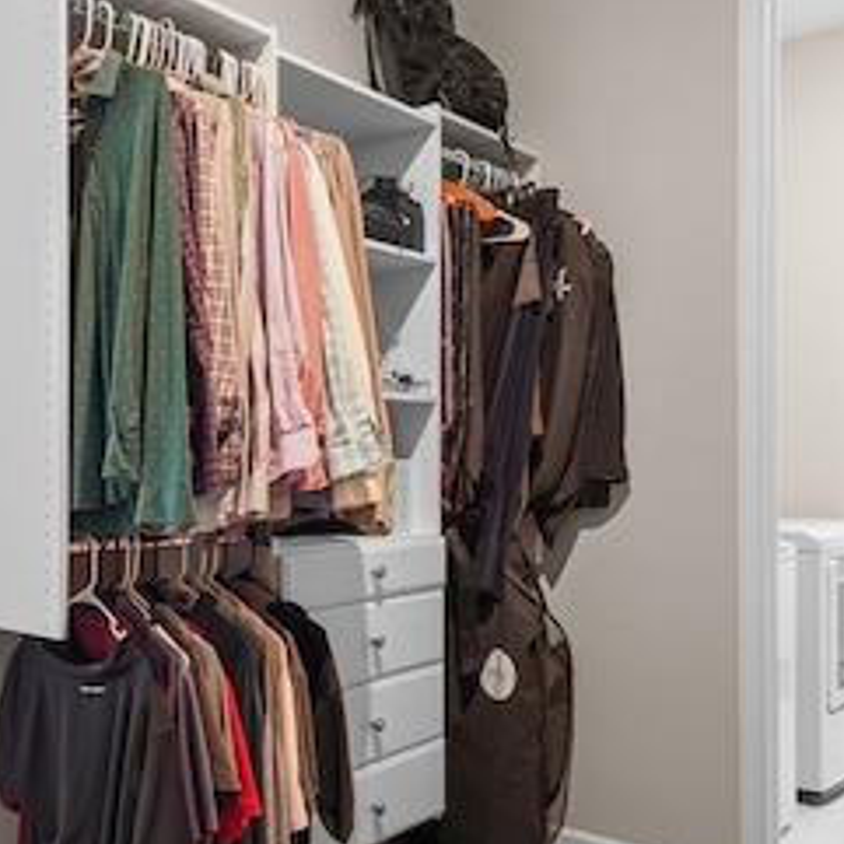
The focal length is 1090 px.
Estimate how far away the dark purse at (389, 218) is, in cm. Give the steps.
Edge pixels: (393, 177), (393, 246)
Physical size ≈ 16.4 cm
Size in pixels = 246 − 177 = 69 px
Depth = focal length × physical size ÷ size in pixels = 1090 × 16.4 ÷ 69 = 259.1 cm
